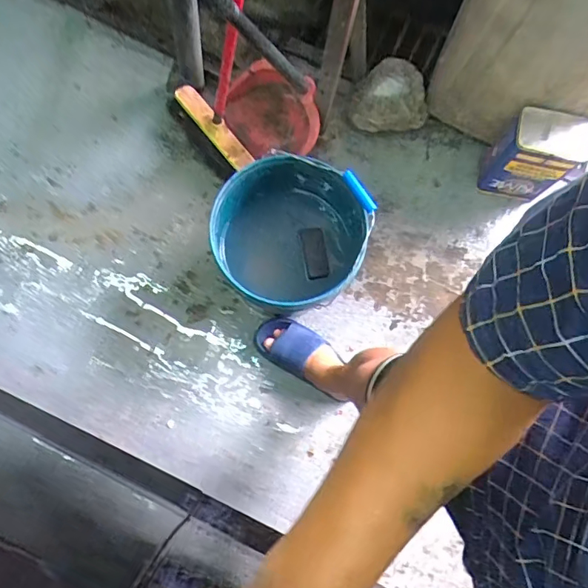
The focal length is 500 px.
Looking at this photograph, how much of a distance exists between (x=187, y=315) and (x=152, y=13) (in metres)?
0.86

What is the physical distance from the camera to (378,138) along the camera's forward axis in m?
1.38

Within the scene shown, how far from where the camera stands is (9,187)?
132.9 cm

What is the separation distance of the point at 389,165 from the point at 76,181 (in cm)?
84.9

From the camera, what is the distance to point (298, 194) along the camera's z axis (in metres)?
1.10

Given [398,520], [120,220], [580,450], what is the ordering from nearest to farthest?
[398,520] → [580,450] → [120,220]

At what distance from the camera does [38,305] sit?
1.26 metres

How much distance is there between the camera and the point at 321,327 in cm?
124.7

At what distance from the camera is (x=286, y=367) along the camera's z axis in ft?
4.00

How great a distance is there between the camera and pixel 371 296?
127.5cm

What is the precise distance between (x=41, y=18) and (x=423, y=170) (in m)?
1.20

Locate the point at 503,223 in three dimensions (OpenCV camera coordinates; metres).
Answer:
(0.564, -0.190, 1.333)

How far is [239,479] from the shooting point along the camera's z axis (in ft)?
3.92

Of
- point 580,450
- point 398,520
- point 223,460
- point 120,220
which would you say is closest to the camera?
point 398,520

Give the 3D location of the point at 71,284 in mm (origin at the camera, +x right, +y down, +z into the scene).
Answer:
(-573, -24, 1278)

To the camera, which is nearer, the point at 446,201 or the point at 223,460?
the point at 223,460

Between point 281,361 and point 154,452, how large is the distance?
374 mm

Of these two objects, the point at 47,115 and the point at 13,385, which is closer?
the point at 13,385

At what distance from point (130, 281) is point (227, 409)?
1.357 feet

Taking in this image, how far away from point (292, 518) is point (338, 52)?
104.8cm

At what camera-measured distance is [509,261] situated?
296 millimetres

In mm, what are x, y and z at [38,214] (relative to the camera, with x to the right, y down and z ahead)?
(-675, -211, 1315)
